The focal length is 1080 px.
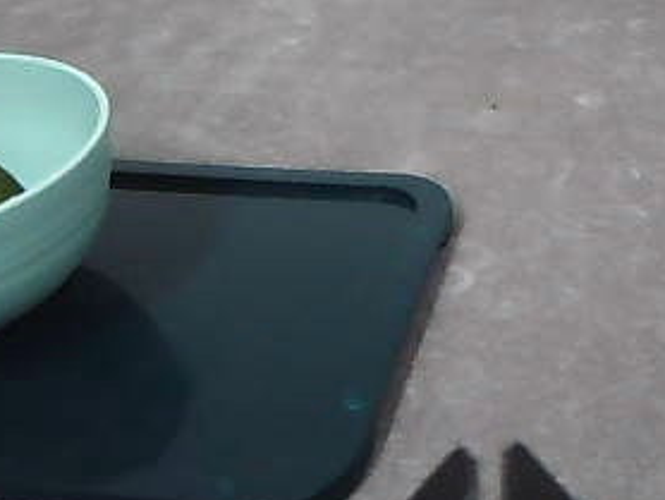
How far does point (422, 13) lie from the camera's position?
548 mm

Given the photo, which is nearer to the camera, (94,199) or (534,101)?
(94,199)

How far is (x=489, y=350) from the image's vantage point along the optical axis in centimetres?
32.4

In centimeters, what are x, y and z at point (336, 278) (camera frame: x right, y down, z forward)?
(0.1, 1.0, 36.0)

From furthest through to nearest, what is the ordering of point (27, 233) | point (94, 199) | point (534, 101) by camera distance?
point (534, 101)
point (94, 199)
point (27, 233)

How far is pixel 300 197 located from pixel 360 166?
1.25 inches

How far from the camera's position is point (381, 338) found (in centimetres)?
32.8

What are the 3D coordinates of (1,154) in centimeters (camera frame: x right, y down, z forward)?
(-11.3, -3.3, 39.4)

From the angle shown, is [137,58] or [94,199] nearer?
[94,199]

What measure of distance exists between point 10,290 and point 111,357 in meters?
0.037

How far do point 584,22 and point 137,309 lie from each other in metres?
0.279

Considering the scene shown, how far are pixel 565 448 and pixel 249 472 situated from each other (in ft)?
0.275

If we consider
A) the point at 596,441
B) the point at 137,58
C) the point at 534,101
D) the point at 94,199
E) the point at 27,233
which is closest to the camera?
the point at 596,441

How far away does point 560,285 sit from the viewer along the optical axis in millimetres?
346

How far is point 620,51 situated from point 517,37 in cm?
5.2

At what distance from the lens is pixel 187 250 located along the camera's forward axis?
386mm

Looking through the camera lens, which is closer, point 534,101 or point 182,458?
point 182,458

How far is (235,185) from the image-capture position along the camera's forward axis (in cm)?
41.6

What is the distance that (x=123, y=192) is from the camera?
426 mm

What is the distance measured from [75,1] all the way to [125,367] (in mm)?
326

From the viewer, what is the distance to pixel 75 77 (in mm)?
367

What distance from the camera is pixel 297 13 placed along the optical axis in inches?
22.16

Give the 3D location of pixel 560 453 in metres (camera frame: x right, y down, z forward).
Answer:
(0.061, 0.055, 0.285)
